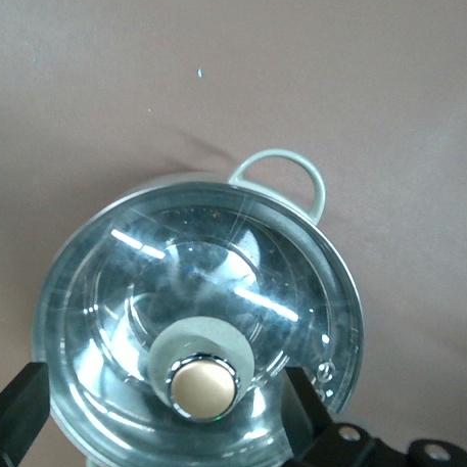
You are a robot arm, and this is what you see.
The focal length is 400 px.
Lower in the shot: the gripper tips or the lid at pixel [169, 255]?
the gripper tips

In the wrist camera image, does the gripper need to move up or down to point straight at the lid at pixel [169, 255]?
up

